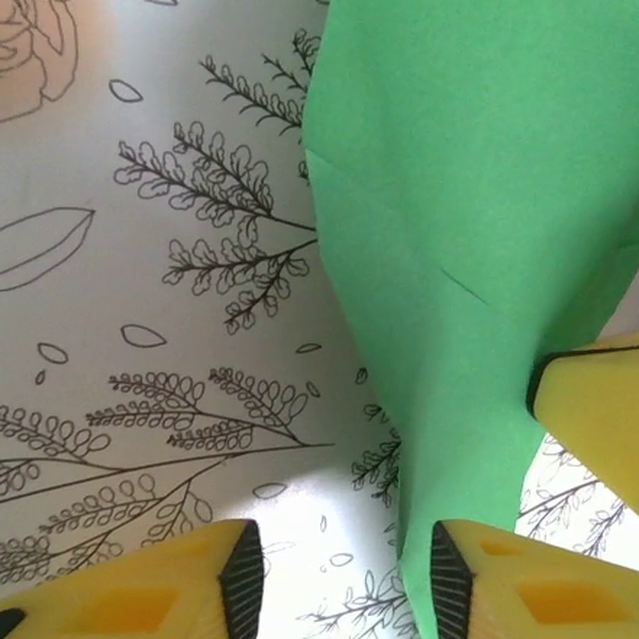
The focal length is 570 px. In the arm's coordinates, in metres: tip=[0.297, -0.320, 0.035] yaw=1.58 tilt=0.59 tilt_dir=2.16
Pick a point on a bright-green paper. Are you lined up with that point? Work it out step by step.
Bright-green paper: pixel (486, 126)
Going straight down, the gripper lands at: (304, 506)
Gap right in the image ≈ 0.036 m
Gap up in the image ≈ 0.072 m
Image right, in the arm's axes = (cos(yaw), sin(yaw)) = (cos(1.58), sin(1.58)) = (-0.009, 1.000)
Image up, in the arm's axes = (-sin(yaw), cos(yaw)) = (-1.000, -0.009)
Move = gap right × image right + gap up × image up = 0.036 × (-0.009, 1.000) + 0.072 × (-1.000, -0.009) = (-0.072, 0.035) m
Target = tip + move = (0.297, -0.320) + (-0.072, 0.035) = (0.225, -0.285) m
Distance to move = √((-0.072)² + 0.035²) = 0.080 m
Lined up (within 0.02 m)? 0.080 ≥ 0.02, so no
